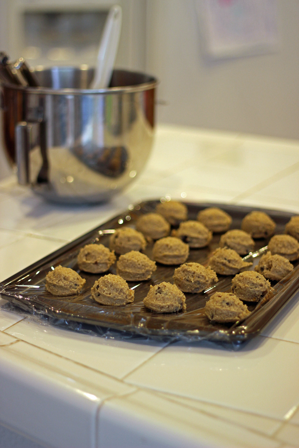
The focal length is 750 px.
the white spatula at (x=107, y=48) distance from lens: 104.5 cm
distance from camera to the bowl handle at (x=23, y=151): 97.5 cm
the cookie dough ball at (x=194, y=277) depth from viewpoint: 77.8 cm
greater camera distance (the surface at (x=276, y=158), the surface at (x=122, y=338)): The surface at (x=276, y=158)
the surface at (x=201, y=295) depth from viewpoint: 77.7 cm
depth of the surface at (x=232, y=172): 123.9 cm
